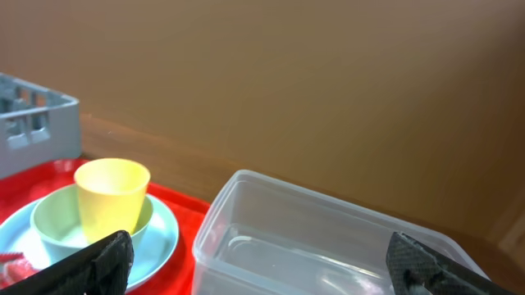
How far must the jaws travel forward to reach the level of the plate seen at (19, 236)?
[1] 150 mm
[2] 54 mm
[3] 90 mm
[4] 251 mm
1
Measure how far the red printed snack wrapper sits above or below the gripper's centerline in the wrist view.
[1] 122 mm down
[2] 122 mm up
1
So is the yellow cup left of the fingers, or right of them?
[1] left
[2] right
1
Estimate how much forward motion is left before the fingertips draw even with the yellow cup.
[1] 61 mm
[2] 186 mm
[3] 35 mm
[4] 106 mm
2
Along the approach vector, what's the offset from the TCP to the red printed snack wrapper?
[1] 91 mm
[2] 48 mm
1
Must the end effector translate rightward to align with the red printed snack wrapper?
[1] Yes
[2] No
2
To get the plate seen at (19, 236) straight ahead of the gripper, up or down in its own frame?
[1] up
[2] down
2
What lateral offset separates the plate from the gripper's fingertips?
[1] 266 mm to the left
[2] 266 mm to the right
1
